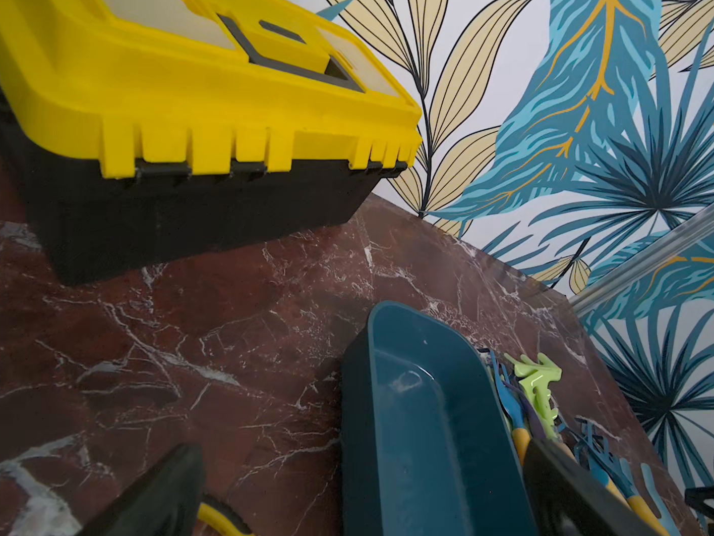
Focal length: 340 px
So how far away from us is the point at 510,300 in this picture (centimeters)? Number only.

67

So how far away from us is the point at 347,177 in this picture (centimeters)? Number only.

34

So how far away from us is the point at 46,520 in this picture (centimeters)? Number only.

18

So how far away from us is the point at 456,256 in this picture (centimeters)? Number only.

65

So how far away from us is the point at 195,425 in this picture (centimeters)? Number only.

24

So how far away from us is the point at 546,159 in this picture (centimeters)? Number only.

60

